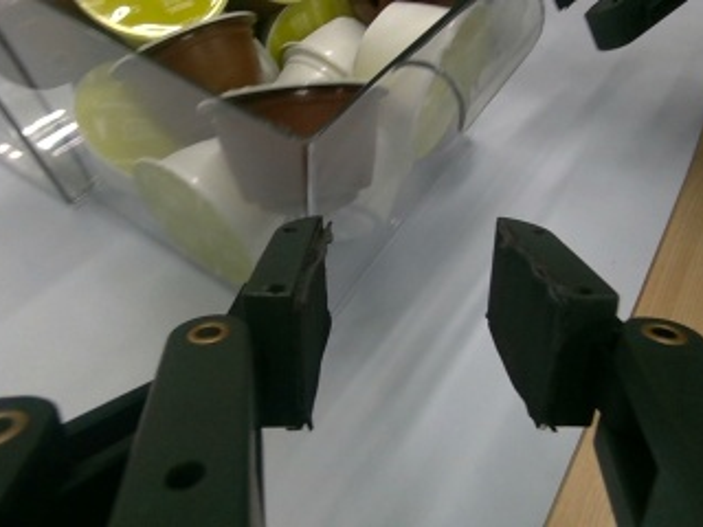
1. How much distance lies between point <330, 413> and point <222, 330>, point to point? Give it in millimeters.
96mm
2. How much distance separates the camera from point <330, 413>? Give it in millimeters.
162mm
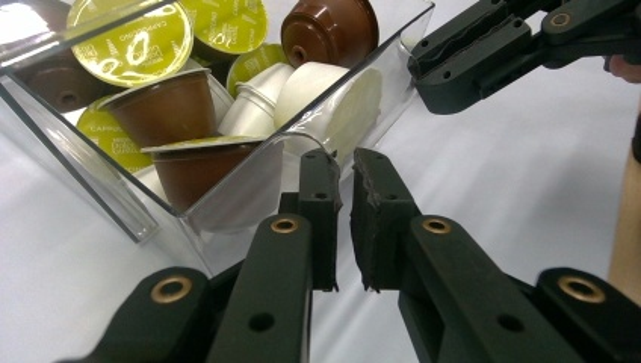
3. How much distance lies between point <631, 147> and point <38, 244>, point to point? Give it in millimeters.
404mm
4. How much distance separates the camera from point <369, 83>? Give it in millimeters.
123mm
